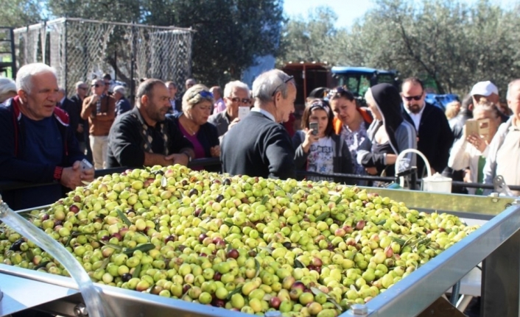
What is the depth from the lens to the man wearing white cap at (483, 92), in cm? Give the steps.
Edges: (470, 93), (498, 93)
Actual size parallel to the image plane ≈ 30.9 cm
Size in pixels = 498 - 470 = 28 px
Focal length ≈ 560 px
Depth = focal length × actual size / size in pixels = 560 × 30.9 / 28 = 618.0 cm
